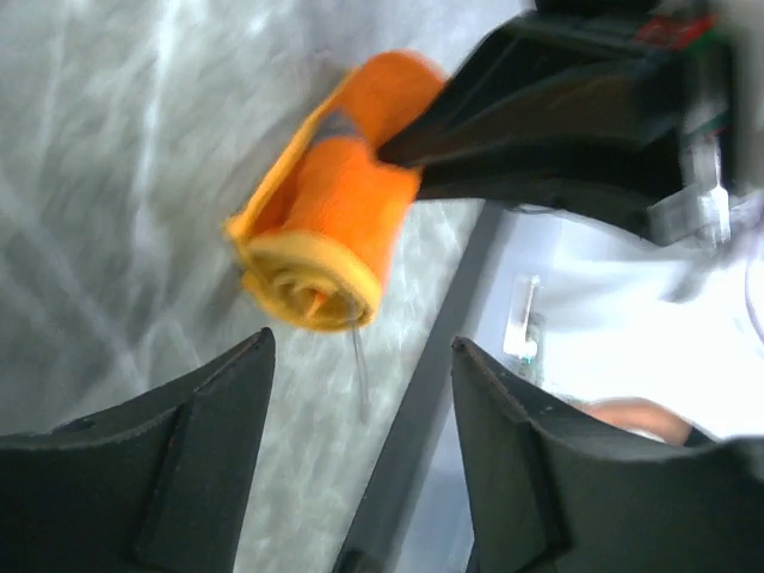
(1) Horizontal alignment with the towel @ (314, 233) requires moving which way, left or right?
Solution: left
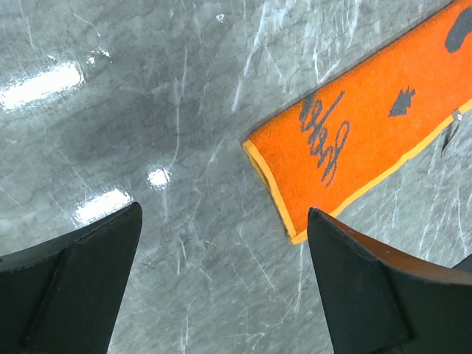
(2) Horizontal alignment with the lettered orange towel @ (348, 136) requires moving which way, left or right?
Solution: right
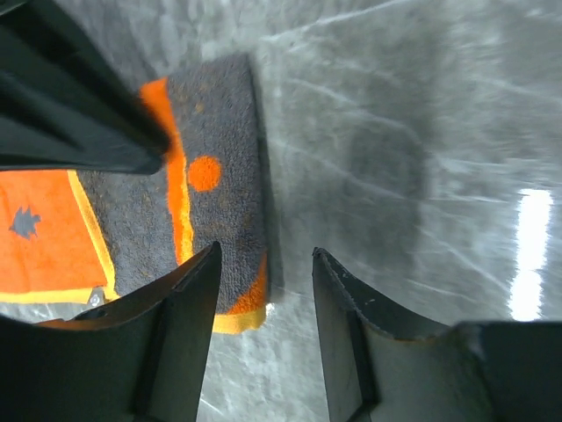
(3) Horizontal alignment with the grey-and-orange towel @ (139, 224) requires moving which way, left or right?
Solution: left
